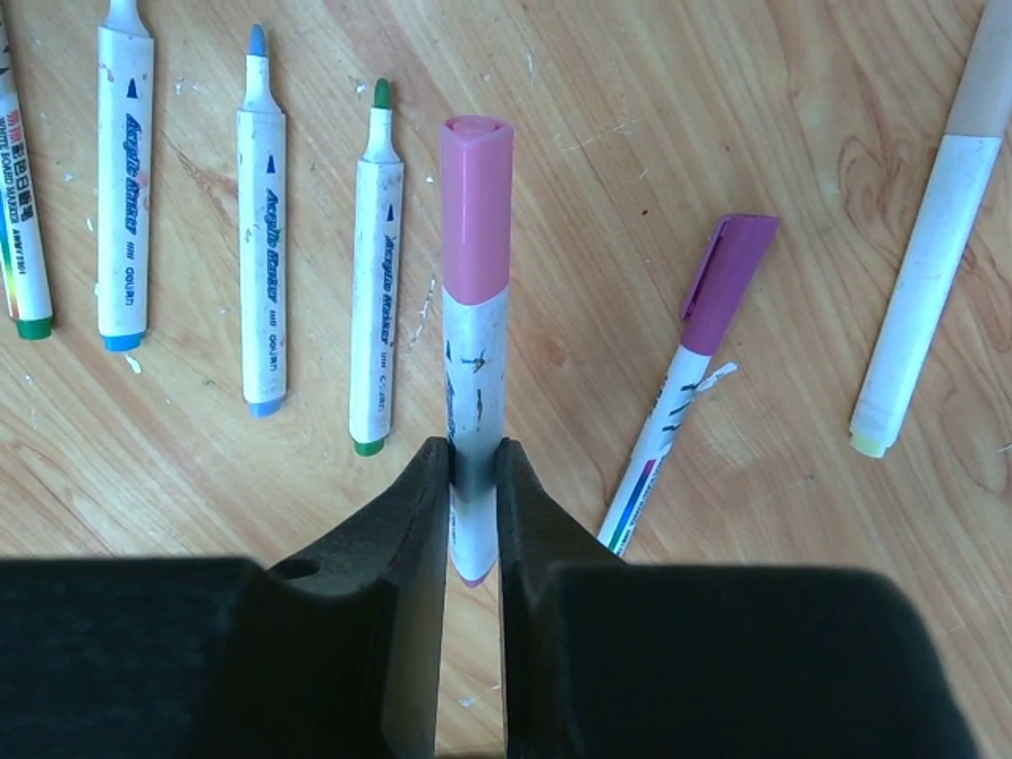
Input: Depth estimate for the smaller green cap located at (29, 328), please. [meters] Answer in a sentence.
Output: Measured from the camera, the smaller green cap located at (29, 328) is 0.192 meters away.
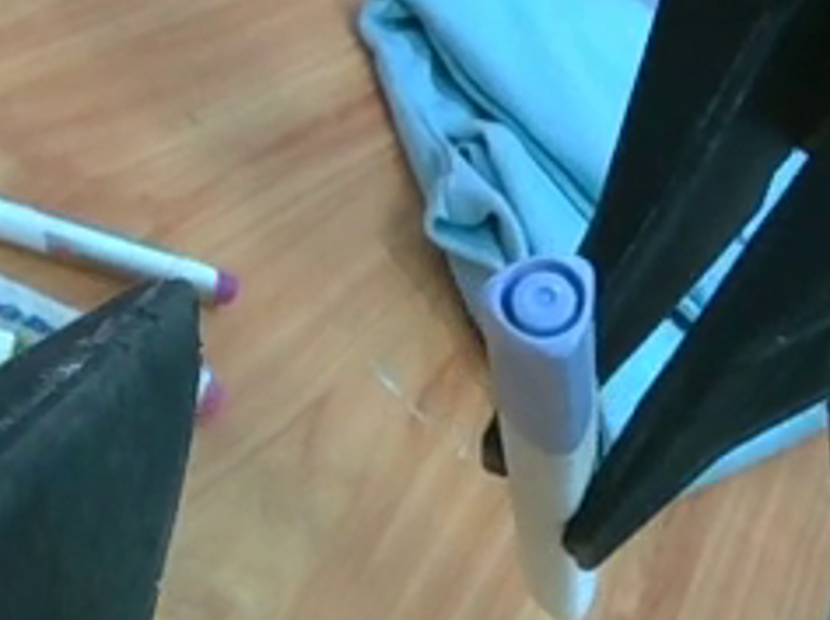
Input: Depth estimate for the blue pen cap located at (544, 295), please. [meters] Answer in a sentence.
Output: Measured from the camera, the blue pen cap located at (544, 295) is 0.146 meters away.
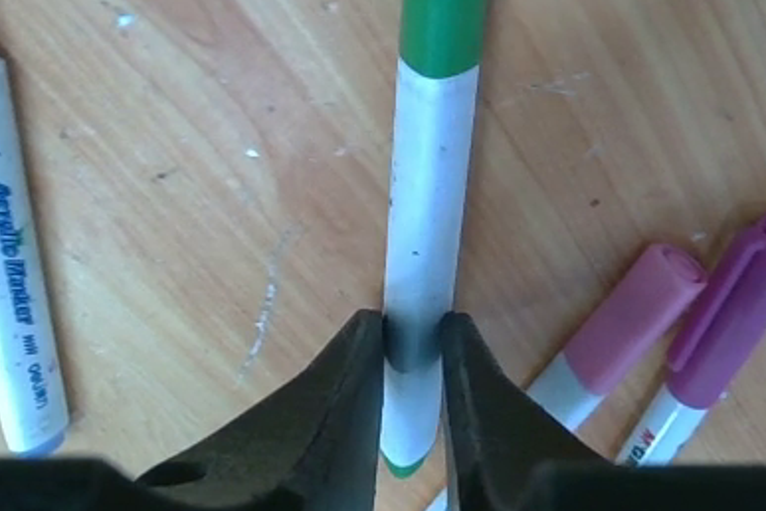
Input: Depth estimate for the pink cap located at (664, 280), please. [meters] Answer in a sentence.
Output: Measured from the camera, the pink cap located at (664, 280) is 0.136 meters away.
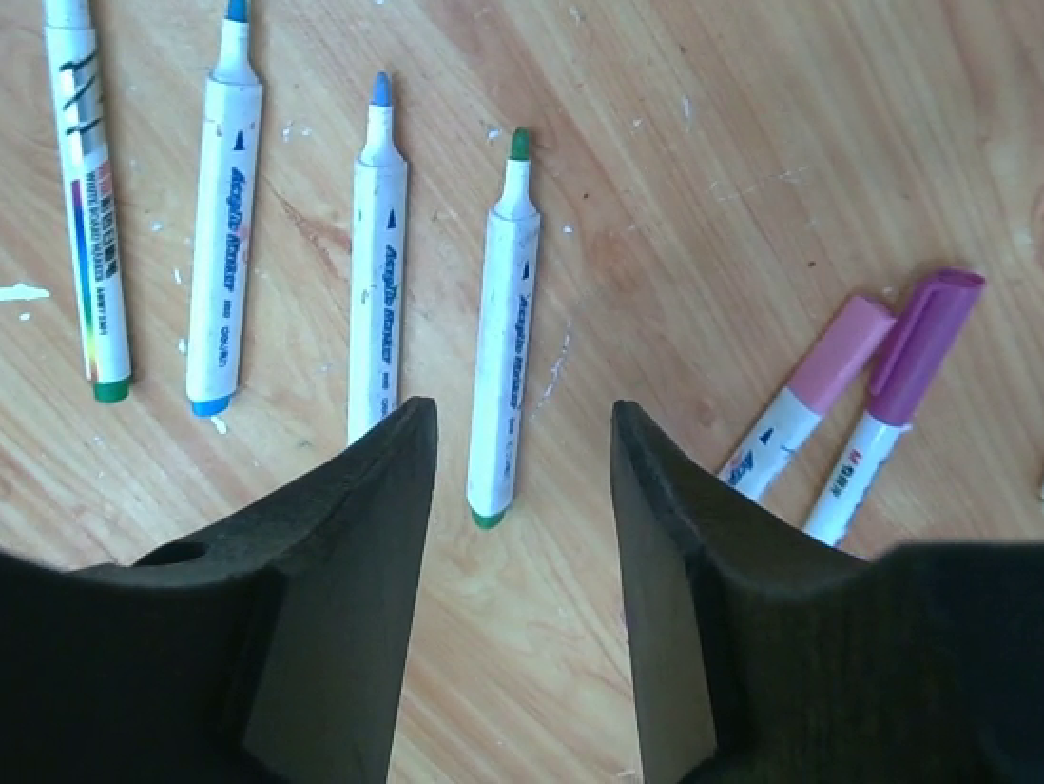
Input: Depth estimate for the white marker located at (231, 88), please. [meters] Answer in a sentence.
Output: Measured from the camera, the white marker located at (231, 88) is 0.167 meters away.
